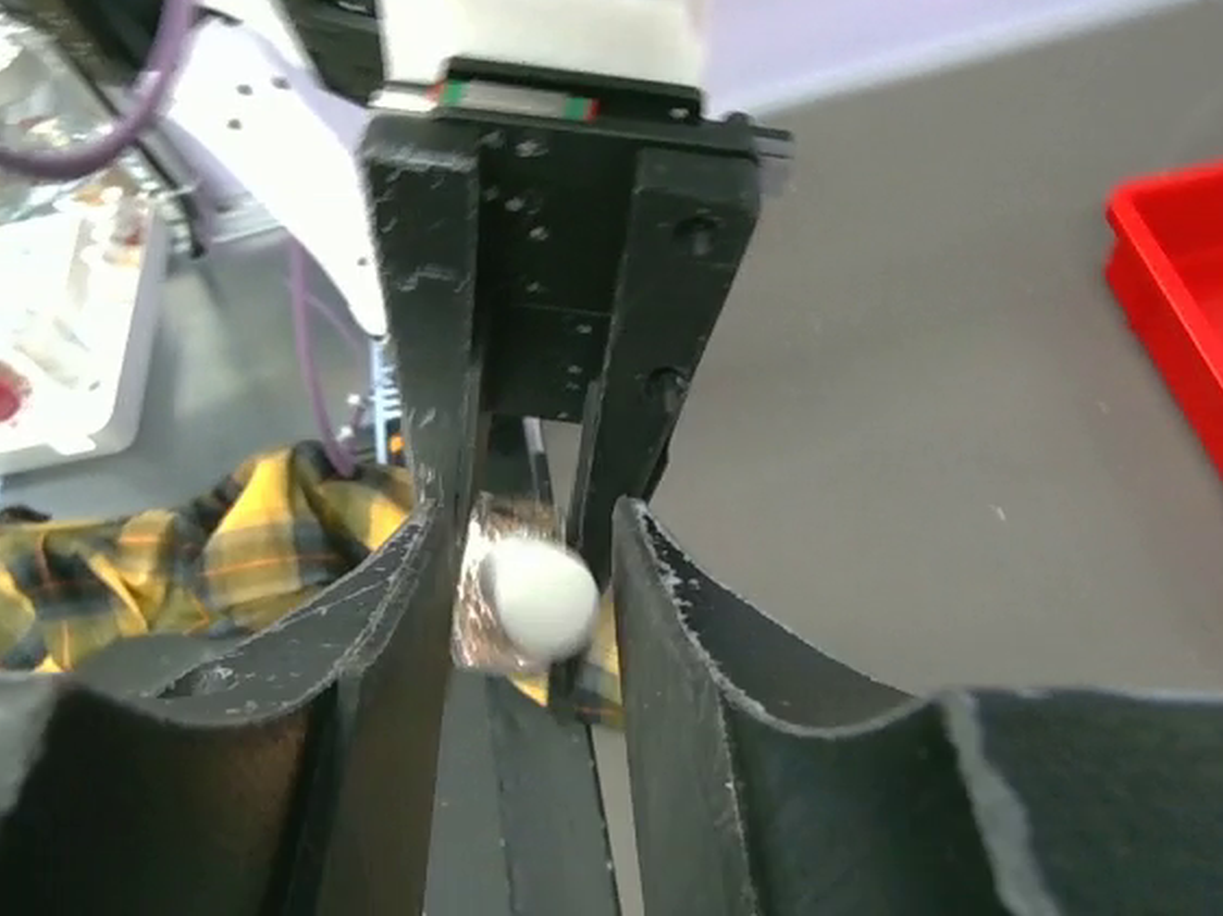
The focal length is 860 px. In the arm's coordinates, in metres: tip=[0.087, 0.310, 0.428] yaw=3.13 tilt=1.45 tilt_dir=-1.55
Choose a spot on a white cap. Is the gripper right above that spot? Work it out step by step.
White cap: pixel (540, 588)
Going straight down, the gripper lands at: (557, 562)
Gap right in the picture ~ -0.003 m
Gap up in the picture ~ -0.005 m
Picture right, in the arm's axes = (cos(yaw), sin(yaw)) = (cos(3.13), sin(3.13)) = (-1.000, 0.012)
Picture up, in the arm's axes = (-sin(yaw), cos(yaw)) = (-0.012, -1.000)
Move = gap right * picture right + gap up * picture up = -0.003 * (-1.000, 0.012) + (-0.005) * (-0.012, -1.000) = (0.003, 0.005) m
Goal = tip + move = (0.087, 0.310) + (0.003, 0.005) = (0.090, 0.315) m
Length of the move = sqrt(0.003**2 + 0.005**2) = 0.006 m
Lined up (within 0.02 m)? 0.006 < 0.02, so yes
